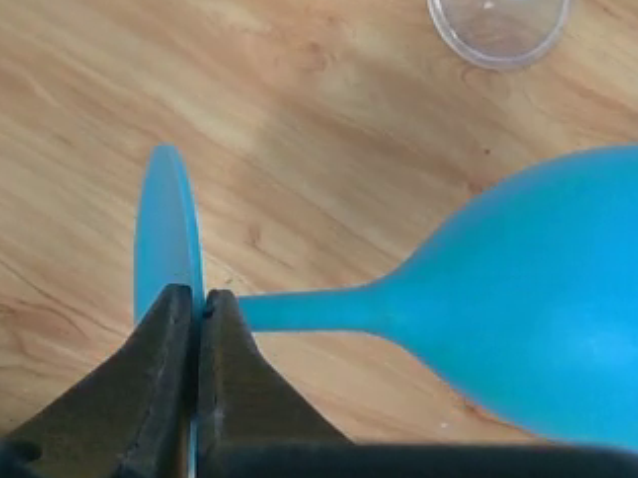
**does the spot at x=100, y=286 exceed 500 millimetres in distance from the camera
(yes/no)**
No.

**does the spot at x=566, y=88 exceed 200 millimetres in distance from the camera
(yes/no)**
Yes.

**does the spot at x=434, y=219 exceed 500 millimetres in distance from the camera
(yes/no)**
No.

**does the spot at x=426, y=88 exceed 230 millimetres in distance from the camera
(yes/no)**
Yes.

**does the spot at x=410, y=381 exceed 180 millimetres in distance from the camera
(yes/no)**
Yes.

